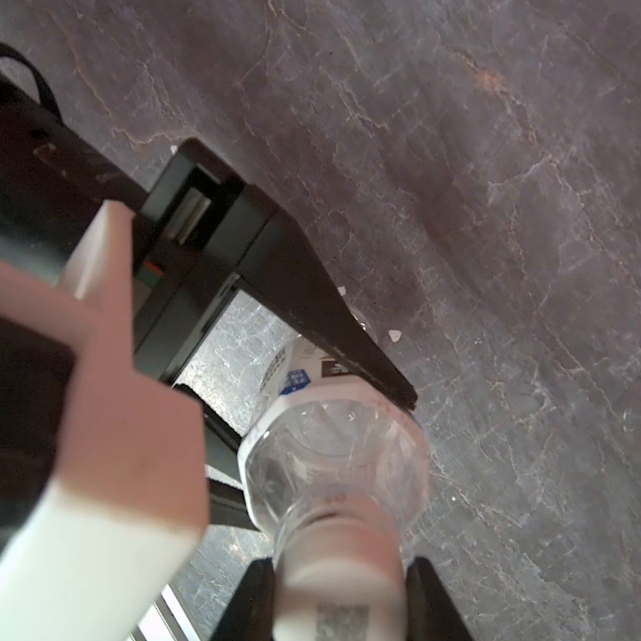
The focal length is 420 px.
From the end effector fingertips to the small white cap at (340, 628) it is 0.011 metres.
